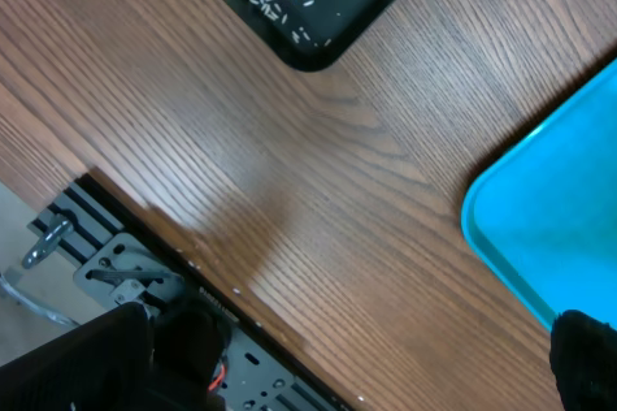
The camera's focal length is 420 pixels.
Prompt: How far forward is the black tray seen at [350, 0], measured from the fingertips along where the gripper points?
(A) 256 millimeters (B) 181 millimeters
Response: (A) 256 millimeters

Prompt: How far forward is the teal tray seen at [590, 207], measured from the fingertips along where the gripper points?
(A) 149 millimeters (B) 399 millimeters (C) 653 millimeters (D) 244 millimeters
Response: (D) 244 millimeters

Prompt: Find how much the black tray seen at [350, 0] is above or below the end effector axis, per the wrist camera.
(A) 54 millimeters down (B) 54 millimeters up
Response: (B) 54 millimeters up

Prompt: How should I move, left or right, to get my gripper in line with the teal tray seen at [590, 207]?
(A) right (B) left
Response: (A) right

Prompt: To get my fingers lined up with the black tray seen at [350, 0], which way and how far do I move sideways?
Response: 3 millimeters to the left

